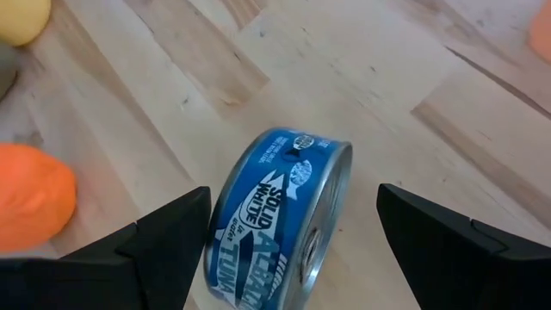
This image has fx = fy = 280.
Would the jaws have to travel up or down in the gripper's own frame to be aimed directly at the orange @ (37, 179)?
down

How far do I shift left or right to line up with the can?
left by 0.9 cm

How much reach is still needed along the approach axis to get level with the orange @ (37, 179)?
roughly 7.0 cm

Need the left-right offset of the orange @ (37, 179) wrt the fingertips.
left by 16.8 cm

